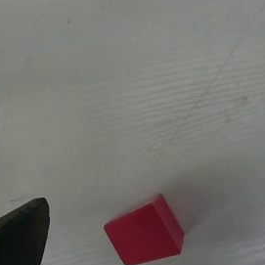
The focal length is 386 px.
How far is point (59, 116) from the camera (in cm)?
23.5
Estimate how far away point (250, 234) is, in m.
0.226
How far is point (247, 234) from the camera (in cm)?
22.7
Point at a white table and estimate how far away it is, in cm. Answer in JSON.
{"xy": [142, 29], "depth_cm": 23.0}
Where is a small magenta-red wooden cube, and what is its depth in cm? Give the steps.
Pixel: (144, 232)
Edges: (132, 211), (160, 259)
Span in pixels = √((160 − 132)² + (259 − 211)²) = 56 px
Real span ≈ 3.0 cm
Depth = focal length × real span / span in pixels = 386 × 3.0 / 56 = 20.7 cm
